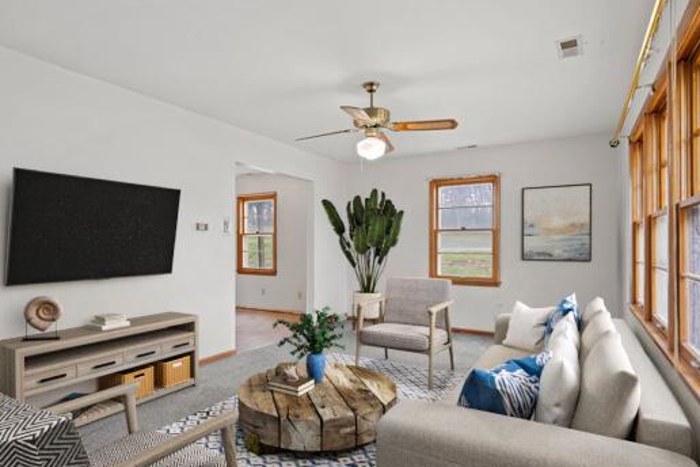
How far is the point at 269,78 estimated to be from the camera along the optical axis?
3.40m

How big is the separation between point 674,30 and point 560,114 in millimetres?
2683

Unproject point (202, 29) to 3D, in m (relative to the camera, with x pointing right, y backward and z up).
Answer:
(-0.91, -2.64, 1.26)

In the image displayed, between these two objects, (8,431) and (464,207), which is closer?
(8,431)

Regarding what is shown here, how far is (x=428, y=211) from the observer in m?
6.30

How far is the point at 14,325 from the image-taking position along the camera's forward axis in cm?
283

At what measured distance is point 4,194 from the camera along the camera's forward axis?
2793mm

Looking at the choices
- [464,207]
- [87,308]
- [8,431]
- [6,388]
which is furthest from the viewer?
[464,207]

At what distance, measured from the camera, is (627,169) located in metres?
4.25

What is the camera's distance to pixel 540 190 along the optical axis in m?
5.56

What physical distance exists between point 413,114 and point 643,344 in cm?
274

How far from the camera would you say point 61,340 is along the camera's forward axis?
109 inches

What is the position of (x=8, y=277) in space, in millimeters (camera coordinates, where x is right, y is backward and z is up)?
(-2270, -2743, -294)

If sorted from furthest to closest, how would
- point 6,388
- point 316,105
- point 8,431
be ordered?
1. point 316,105
2. point 6,388
3. point 8,431

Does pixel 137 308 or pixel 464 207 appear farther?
pixel 464 207

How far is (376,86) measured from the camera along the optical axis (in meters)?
3.53

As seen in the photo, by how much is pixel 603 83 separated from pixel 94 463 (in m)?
4.22

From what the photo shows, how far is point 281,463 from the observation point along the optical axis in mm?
2340

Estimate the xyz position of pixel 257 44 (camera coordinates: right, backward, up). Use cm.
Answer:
(-62, -284, 125)

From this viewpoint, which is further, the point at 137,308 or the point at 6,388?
the point at 137,308

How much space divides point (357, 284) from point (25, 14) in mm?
5272

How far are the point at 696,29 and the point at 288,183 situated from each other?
20.3 feet

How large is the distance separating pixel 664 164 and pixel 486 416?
234cm
